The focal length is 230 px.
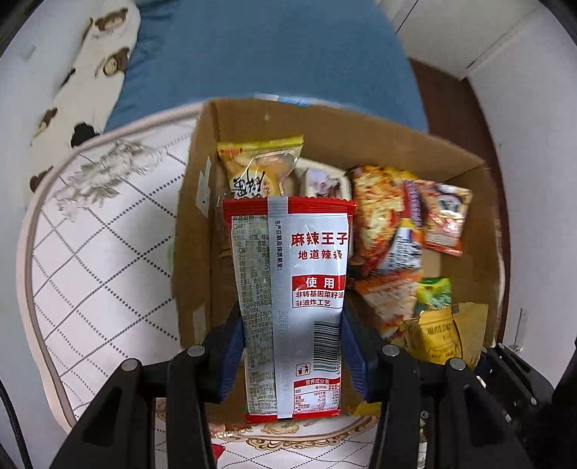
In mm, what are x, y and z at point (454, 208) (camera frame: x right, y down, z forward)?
(210, -37, 241)

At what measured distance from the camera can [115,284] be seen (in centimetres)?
20.3

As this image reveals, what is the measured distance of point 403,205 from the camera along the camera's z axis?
25.2cm

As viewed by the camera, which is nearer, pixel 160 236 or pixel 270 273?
pixel 270 273

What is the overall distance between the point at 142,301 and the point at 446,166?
15.57 inches

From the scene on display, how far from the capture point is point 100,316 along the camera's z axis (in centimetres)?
19.2

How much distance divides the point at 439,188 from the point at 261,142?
0.226m

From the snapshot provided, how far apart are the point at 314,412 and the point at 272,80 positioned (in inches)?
34.06

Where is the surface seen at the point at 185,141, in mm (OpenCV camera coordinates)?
(-129, -118, 257)

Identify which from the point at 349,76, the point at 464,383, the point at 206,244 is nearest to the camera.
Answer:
the point at 464,383

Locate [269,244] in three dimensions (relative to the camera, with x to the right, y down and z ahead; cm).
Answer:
(-0.8, 0.4, 9.9)

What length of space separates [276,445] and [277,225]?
1.120ft

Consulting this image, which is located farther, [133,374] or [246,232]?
[246,232]

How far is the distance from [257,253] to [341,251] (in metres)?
0.037

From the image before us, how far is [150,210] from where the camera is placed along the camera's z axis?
0.226 meters

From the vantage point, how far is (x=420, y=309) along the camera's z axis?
250 millimetres

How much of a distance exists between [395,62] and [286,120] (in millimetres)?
1019

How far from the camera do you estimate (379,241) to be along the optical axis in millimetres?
239

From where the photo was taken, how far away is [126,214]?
219 millimetres

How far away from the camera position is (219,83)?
664 mm

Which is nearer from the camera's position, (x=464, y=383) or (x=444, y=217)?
(x=464, y=383)

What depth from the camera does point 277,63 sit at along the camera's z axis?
27.47 inches

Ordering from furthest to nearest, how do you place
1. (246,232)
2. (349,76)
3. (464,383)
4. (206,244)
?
(349,76), (206,244), (246,232), (464,383)
